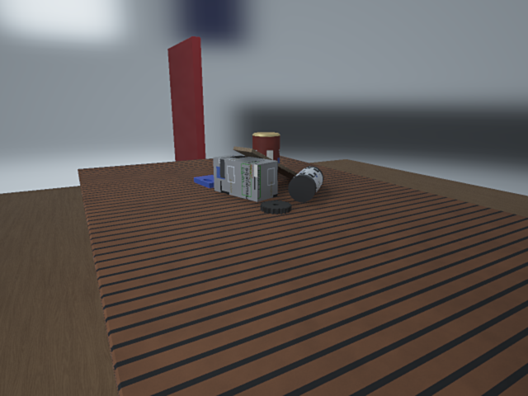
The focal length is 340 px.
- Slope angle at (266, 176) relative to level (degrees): 90
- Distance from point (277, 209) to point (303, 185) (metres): 0.095
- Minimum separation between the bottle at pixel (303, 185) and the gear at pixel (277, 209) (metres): 0.034
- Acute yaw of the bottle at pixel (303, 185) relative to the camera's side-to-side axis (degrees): 72
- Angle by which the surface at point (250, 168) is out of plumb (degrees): 1
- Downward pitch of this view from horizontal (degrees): 16
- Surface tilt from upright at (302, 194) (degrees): 0
